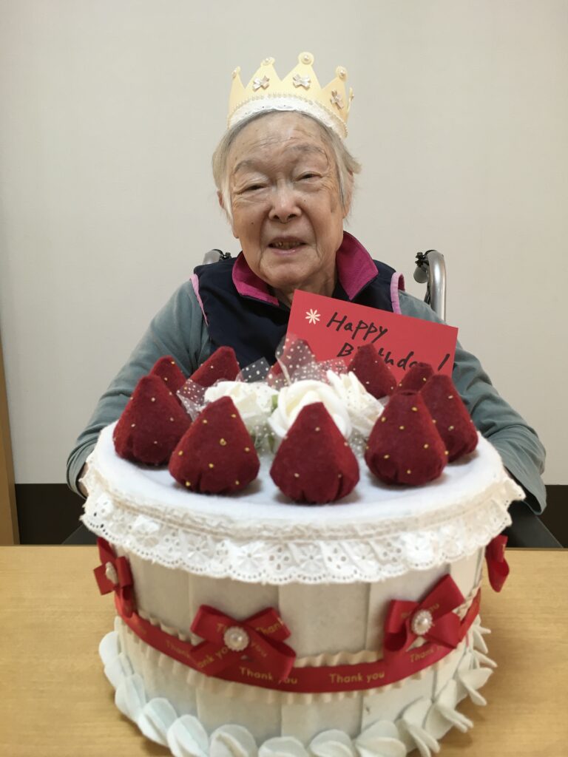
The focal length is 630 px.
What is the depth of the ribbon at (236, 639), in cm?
37.7
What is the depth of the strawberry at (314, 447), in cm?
34.4
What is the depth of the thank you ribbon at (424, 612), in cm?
38.8
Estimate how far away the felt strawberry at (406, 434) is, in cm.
36.5
